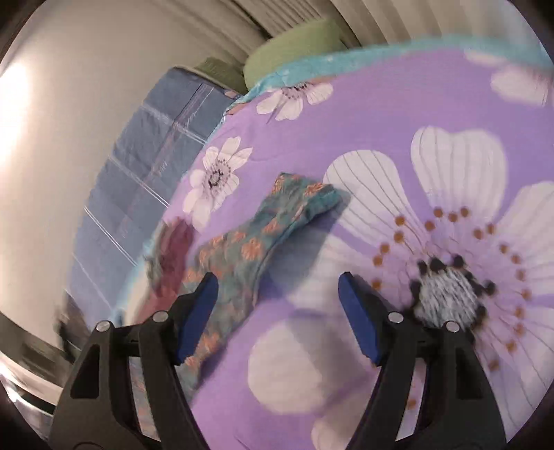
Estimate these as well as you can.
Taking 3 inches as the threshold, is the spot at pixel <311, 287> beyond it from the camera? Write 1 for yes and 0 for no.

1

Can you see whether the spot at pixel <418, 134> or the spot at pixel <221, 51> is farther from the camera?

the spot at pixel <221, 51>

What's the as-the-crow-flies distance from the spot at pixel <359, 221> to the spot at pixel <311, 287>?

approximately 2.0 inches

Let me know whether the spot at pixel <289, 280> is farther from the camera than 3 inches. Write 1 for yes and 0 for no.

1

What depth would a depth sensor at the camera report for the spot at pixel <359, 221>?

approximately 4.8 inches

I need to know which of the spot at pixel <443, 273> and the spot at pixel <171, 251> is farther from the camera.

the spot at pixel <171, 251>

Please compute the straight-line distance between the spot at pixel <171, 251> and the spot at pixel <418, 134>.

approximately 14.8 inches

